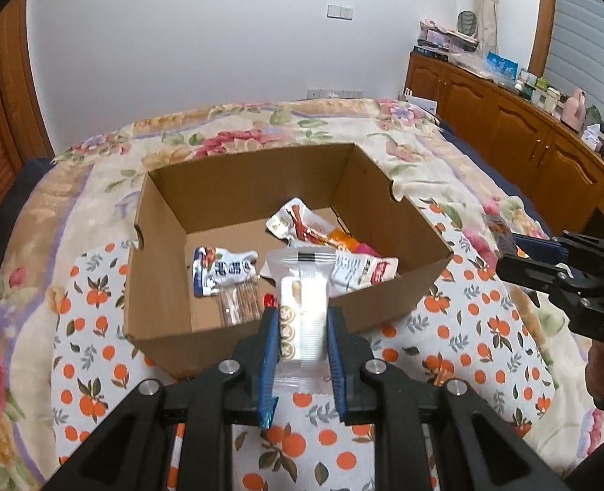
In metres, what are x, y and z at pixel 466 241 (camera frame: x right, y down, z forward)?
(0.305, -0.007, 0.429)

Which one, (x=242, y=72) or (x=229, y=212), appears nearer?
(x=229, y=212)

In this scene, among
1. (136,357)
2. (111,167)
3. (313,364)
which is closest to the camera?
(313,364)

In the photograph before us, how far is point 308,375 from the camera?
0.114m

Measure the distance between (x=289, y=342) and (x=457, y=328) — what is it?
313 millimetres

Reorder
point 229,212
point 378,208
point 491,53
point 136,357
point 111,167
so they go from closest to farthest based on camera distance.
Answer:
1. point 136,357
2. point 378,208
3. point 229,212
4. point 111,167
5. point 491,53

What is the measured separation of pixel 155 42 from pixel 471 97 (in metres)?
1.835

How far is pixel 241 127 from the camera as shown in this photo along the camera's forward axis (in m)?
0.745

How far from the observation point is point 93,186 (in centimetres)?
50.0

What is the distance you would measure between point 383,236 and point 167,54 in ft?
5.176

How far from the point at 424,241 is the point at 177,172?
32.2 cm

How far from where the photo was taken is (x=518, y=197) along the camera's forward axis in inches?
22.62

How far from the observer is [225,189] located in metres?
0.371

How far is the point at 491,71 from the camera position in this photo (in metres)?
0.988

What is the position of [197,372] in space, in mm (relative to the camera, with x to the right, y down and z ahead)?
(-113, 136, 249)

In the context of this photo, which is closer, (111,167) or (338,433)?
(338,433)

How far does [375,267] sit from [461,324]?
0.536 feet

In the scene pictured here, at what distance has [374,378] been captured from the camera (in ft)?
0.238

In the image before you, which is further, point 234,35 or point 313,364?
point 234,35

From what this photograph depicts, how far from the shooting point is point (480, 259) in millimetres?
412

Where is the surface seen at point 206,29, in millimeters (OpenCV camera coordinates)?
(-543, -1216, 1066)

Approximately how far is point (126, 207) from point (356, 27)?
171.2 centimetres

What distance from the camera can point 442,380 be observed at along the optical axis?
0.266 metres
